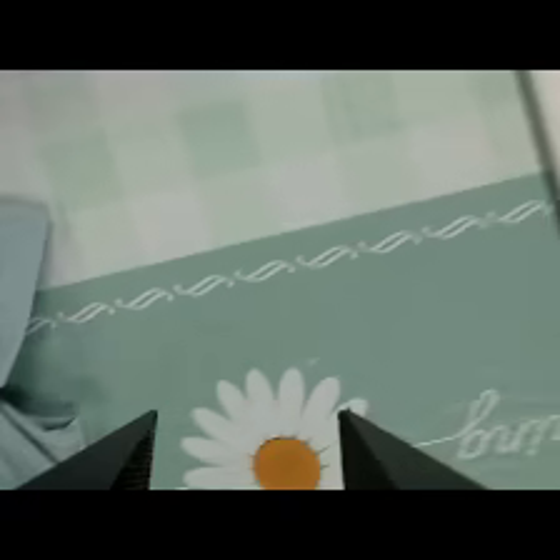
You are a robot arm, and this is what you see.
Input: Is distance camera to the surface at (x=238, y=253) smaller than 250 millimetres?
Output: no
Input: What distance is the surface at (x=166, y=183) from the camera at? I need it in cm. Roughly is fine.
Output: Roughly 33 centimetres.
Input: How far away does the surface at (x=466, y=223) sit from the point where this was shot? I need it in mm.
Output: Approximately 329 millimetres.
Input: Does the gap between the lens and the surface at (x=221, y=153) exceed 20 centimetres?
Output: yes
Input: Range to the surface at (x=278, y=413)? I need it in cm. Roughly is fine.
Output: 34 centimetres from the camera.
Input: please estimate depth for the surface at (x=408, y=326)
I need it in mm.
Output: Estimated at 333 millimetres.
